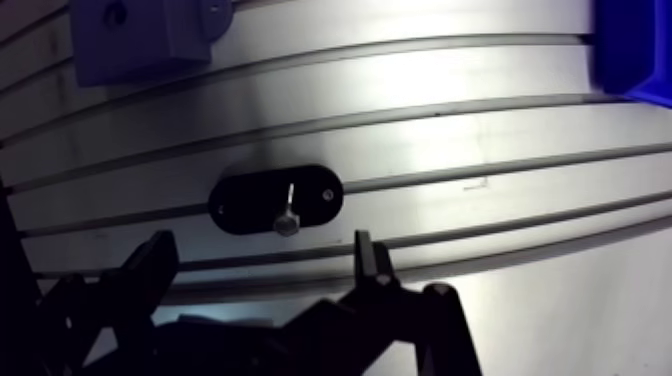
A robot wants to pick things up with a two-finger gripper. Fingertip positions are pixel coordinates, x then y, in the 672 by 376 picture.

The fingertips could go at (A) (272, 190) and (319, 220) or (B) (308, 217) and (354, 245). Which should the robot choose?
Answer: A

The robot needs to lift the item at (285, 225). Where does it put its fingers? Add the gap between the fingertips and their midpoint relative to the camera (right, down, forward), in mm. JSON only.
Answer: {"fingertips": [[268, 200], [317, 221]], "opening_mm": 38, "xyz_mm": [-28, 9, 272]}

